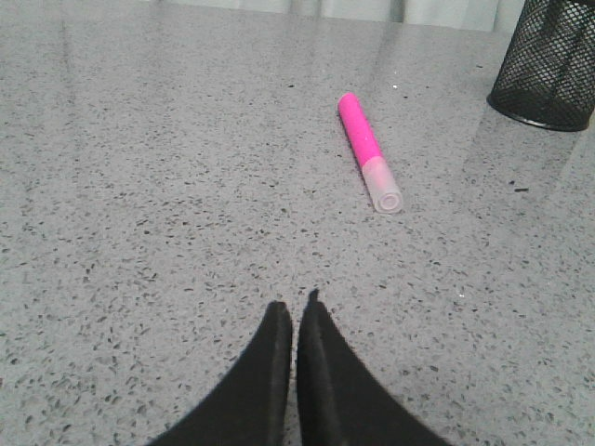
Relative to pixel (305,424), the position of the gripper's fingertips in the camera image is higher.
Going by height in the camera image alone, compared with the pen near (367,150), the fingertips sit lower.
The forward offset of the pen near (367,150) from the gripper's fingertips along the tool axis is 0.167 metres.
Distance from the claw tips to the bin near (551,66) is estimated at 0.327 metres.
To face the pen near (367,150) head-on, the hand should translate 0.044 metres right and 0.007 metres up.
